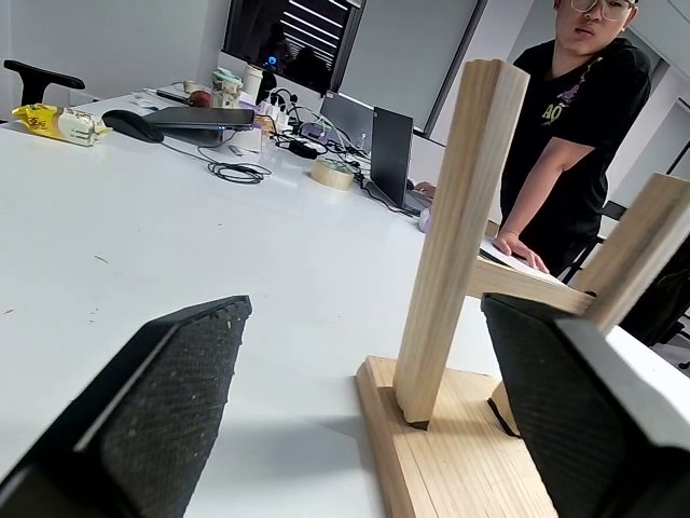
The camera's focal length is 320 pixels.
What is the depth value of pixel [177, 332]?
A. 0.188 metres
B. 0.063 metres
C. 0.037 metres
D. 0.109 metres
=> B
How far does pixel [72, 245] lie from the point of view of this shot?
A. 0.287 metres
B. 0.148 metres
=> A
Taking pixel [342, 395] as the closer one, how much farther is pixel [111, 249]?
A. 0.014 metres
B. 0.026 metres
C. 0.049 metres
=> C
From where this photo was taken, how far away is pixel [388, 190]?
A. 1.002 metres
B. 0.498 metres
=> A
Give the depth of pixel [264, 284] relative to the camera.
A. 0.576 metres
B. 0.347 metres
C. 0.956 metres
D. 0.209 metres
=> B
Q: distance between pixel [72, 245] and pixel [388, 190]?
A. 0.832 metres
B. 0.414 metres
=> A
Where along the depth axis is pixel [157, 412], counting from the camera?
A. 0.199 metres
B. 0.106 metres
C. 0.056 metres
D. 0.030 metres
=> C
